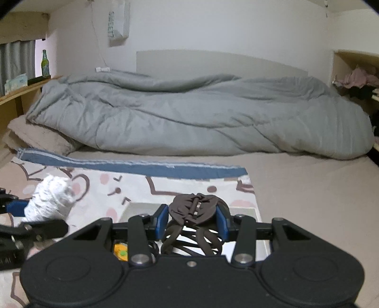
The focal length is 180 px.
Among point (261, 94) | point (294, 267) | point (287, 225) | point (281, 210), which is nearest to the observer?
point (294, 267)

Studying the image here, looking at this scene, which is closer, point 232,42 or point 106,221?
point 106,221

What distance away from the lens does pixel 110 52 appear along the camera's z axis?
92.0 centimetres

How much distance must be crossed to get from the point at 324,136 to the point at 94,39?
1.500 metres

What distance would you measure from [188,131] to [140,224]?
0.565 m

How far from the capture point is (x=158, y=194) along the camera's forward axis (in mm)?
433

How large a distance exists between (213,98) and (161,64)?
1.677ft

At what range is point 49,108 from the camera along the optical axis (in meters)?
0.536

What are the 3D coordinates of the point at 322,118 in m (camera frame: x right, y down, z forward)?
(0.609, -0.216, 0.643)

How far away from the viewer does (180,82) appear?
0.849 meters

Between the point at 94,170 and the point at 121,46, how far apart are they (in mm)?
917

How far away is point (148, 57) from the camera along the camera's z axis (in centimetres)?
95.0

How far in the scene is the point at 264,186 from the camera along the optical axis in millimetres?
492

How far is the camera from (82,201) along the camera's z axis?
15.66 inches

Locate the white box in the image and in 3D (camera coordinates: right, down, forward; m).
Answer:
(244, 210), at (0.105, 0.094, 0.345)

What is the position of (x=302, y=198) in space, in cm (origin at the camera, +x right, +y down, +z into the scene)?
(32.3, 10.1, 44.1)

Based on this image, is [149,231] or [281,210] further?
[281,210]

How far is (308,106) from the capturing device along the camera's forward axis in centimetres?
70.6
